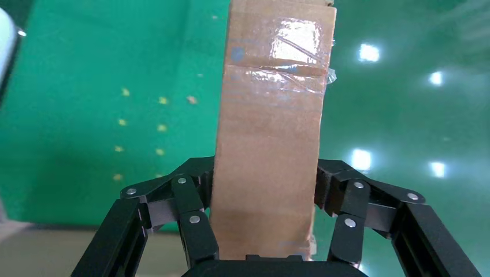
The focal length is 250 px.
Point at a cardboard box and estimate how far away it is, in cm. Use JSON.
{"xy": [279, 38], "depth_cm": 12.0}
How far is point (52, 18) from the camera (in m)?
0.446
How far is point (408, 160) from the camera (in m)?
0.619
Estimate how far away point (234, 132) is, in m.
0.122
